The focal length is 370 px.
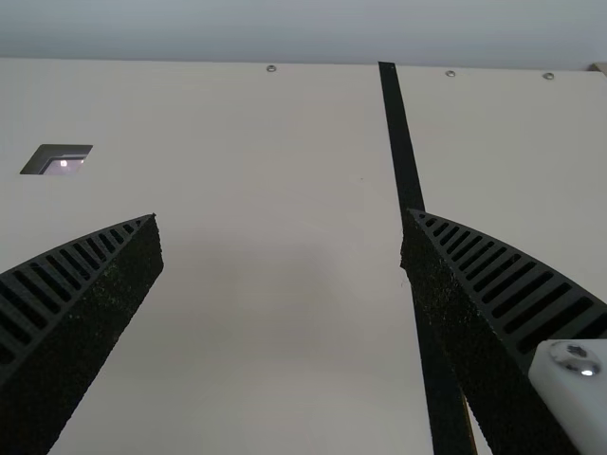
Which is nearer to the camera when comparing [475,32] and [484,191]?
[484,191]

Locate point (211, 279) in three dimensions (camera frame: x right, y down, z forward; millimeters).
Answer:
(-80, 45, 323)

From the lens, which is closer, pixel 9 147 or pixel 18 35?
pixel 9 147

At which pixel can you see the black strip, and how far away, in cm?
(403, 152), 42.8 cm

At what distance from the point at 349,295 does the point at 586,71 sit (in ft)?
1.88

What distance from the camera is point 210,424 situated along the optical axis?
0.830 ft

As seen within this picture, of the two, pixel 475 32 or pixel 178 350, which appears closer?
pixel 178 350

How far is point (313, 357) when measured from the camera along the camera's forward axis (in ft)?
0.93

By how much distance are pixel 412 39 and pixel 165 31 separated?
0.38 meters

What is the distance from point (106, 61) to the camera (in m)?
0.55

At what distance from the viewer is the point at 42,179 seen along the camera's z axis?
1.293 feet

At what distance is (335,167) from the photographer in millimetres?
411

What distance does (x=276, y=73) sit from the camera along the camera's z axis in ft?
1.73

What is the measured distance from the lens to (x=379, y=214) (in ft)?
1.22

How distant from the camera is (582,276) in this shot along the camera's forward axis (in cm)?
33.1

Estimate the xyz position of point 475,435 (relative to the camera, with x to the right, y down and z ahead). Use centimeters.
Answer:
(11.6, 14.1, 24.9)

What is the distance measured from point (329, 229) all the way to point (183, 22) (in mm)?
421

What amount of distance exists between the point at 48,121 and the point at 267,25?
0.33 meters
